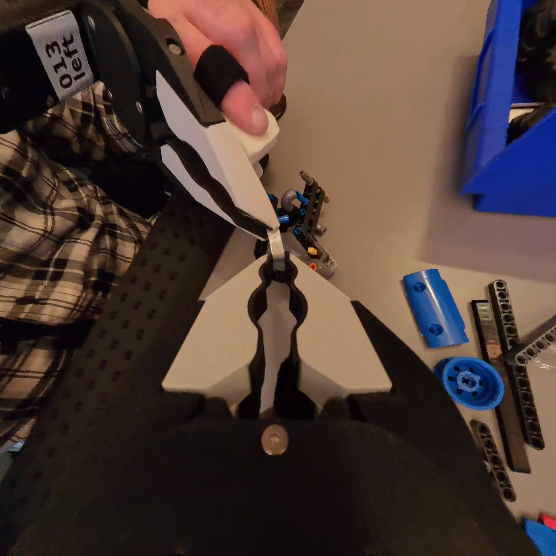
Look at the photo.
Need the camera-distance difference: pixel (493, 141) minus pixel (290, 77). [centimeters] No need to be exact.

approximately -16 centimeters

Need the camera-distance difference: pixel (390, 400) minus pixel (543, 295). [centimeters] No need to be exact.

approximately -10 centimeters

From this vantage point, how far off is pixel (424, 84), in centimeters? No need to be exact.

approximately 24 centimeters

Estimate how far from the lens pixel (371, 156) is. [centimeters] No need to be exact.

approximately 24 centimeters

